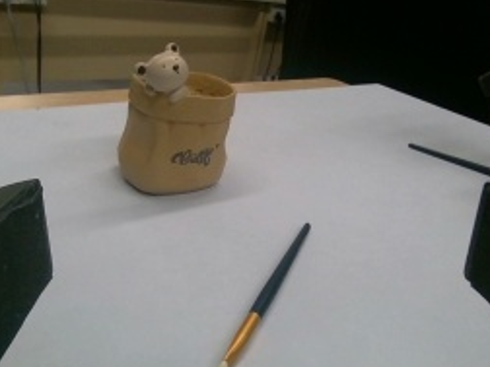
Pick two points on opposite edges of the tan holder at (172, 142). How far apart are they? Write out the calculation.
Actual size ≈ 7.1 cm
Edges: (127, 126), (224, 140)
Size in pixels = sqrt((224 - 127)^2 + (140 - 126)^2) = 98 px
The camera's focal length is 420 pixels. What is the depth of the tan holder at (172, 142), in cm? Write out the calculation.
Depth = focal length * actual size / size in pixels = 420 * 7.1 / 98 = 30.4 cm
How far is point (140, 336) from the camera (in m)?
0.199
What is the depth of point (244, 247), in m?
0.275
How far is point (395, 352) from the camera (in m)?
0.216
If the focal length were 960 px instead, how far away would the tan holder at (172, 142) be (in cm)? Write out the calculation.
Depth = focal length * actual size / size in pixels = 960 * 7.1 / 98 = 69.6 cm
